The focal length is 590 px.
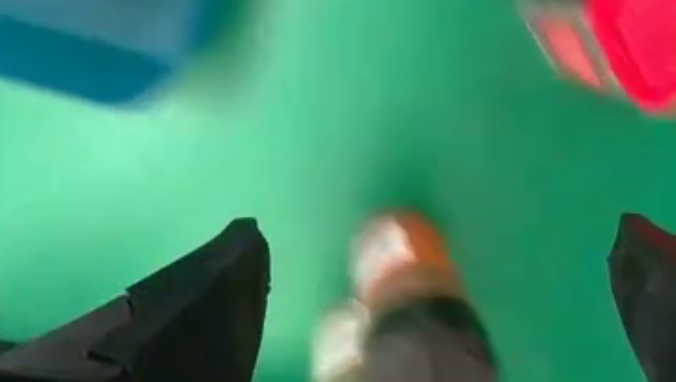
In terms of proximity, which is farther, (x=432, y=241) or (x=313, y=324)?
(x=313, y=324)

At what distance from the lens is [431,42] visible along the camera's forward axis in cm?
25.8

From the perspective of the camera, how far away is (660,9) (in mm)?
176

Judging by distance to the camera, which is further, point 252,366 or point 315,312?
point 315,312

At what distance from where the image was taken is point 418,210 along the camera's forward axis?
0.28 metres

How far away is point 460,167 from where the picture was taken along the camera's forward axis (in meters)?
0.28

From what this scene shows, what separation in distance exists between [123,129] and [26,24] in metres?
0.06

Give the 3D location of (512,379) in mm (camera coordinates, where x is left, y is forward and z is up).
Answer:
(-95, 320, -102)

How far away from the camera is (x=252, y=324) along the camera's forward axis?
9.6cm

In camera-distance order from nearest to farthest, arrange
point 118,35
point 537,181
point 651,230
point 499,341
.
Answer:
point 651,230 → point 118,35 → point 537,181 → point 499,341

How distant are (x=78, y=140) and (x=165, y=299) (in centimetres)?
22.1

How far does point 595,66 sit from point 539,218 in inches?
4.02

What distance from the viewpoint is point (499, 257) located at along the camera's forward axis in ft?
0.96

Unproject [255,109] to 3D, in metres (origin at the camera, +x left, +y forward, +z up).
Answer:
(0.037, 0.268, 0.037)

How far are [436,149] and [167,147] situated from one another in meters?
0.12

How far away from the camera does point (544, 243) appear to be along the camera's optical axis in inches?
11.49

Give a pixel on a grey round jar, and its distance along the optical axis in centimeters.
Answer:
[407,361], 19.5 centimeters

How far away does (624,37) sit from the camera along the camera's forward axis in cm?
18.0
